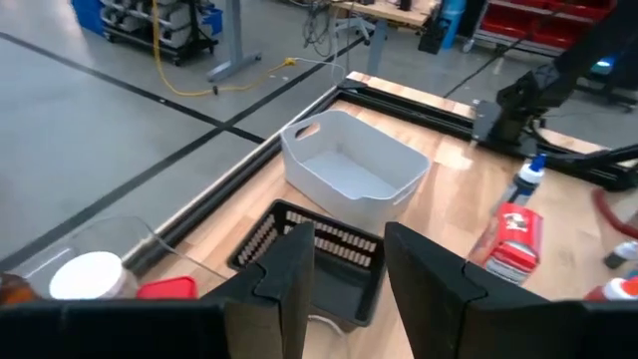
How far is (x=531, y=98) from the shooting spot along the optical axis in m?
0.561

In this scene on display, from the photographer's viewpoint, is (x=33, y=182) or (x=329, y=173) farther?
(x=33, y=182)

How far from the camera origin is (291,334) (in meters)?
0.071

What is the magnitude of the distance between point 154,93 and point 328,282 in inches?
96.12

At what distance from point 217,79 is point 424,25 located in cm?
166.3

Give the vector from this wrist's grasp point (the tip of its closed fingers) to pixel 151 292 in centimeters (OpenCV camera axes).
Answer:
(-14.9, 7.1, 15.2)

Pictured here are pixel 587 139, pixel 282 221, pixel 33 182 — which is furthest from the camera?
pixel 587 139

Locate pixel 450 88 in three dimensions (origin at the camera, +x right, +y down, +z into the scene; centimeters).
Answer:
(120.8, -88.6, 302.3)

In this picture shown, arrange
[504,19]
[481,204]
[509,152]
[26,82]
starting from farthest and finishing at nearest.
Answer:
[504,19] > [26,82] > [509,152] > [481,204]

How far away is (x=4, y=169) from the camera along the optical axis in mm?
1601

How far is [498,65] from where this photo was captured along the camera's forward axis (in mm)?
3655

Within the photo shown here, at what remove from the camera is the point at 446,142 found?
66.3 cm

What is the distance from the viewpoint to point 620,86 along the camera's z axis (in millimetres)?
3213

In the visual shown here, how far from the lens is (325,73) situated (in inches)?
118.85

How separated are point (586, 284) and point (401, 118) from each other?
0.440 metres

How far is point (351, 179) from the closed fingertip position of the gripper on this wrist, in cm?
43.0

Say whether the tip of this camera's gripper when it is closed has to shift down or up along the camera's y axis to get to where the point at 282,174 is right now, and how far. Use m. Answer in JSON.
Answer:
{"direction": "up", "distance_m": 0.033}

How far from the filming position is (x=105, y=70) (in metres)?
2.509

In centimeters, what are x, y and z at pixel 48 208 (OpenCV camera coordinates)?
(-124.3, 12.1, 145.1)

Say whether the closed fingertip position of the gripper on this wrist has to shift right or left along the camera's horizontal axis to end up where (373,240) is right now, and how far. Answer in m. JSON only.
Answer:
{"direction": "right", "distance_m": 0.051}

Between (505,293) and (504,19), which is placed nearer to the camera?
(505,293)

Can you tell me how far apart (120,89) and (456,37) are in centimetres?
370.3

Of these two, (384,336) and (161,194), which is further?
(161,194)

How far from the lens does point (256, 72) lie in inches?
112.12

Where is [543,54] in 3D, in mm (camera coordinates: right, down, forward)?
(2681, -1545, 3851)

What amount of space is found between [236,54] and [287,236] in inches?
118.99

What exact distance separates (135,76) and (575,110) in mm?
3893
